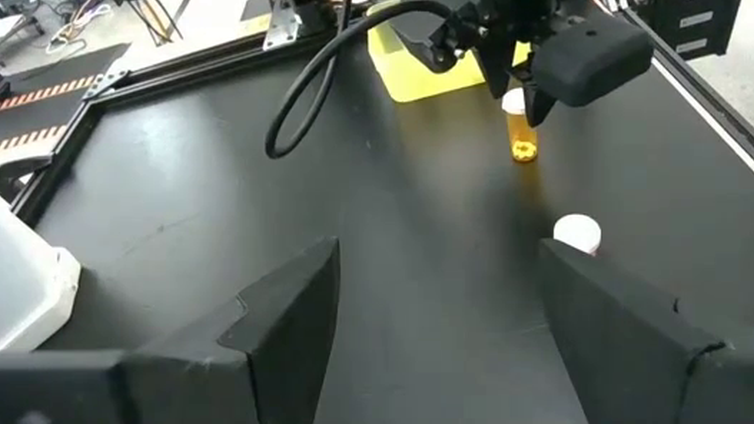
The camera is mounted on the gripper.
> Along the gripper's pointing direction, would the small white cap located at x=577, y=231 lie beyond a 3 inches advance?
Yes
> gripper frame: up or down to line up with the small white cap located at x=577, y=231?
It's down.
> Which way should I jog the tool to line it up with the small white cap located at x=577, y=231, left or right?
That's right.
